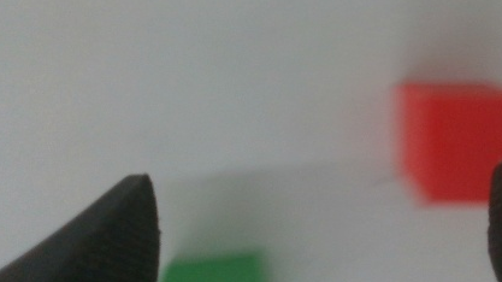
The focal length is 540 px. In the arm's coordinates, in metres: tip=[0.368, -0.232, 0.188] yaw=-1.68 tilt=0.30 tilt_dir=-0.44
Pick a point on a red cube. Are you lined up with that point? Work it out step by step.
Red cube: pixel (466, 119)
Spot straight below the gripper: (290, 108)
Error right in the picture ≈ 0.062 m
Error up in the picture ≈ 0.004 m
Picture right, in the arm's axes = (cos(yaw), sin(yaw)) = (cos(-1.68), sin(-1.68)) = (-0.109, -0.994)
Picture up, in the arm's axes = (-sin(yaw), cos(yaw)) = (0.994, -0.109)
Move = error right × picture right + error up × picture up = 0.062 × (-0.109, -0.994) + 0.004 × (0.994, -0.109) = (-0.003, -0.062) m
New position = tip + move = (0.368, -0.232) + (-0.003, -0.062) = (0.365, -0.294) m
Distance to move = √((-0.003)² + (-0.062)²) = 0.062 m
Lined up (within 0.02 m)? 0.062 ≥ 0.02, so no
